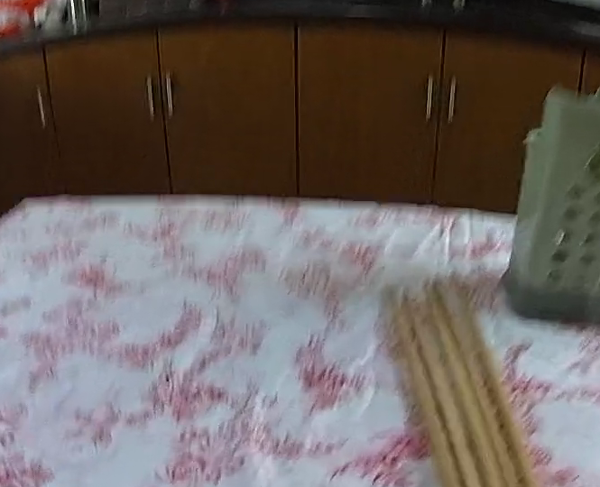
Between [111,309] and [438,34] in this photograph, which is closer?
[111,309]

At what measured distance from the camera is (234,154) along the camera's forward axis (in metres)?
1.519

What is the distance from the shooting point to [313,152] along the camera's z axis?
1483mm

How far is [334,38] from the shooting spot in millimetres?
1341

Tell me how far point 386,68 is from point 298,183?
0.400m

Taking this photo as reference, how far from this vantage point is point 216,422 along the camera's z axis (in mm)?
242

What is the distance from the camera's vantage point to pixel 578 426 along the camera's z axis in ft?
0.765

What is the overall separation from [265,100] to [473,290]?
46.67 inches

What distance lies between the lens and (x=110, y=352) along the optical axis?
29.0cm

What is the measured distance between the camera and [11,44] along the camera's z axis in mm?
1470

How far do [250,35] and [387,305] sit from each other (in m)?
1.200

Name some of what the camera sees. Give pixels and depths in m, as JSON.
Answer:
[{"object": "desk", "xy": [100, 411], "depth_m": 0.248}]

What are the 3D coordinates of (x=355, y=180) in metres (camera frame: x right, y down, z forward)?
(0.150, -0.173, 1.505)

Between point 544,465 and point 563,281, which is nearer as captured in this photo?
point 544,465

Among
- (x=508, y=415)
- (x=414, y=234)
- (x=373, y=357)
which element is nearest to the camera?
(x=508, y=415)

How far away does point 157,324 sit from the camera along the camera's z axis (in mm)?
315

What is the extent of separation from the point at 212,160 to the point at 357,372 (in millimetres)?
1322

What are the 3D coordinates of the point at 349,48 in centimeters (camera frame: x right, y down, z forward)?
(12.1, -50.0, 134.7)
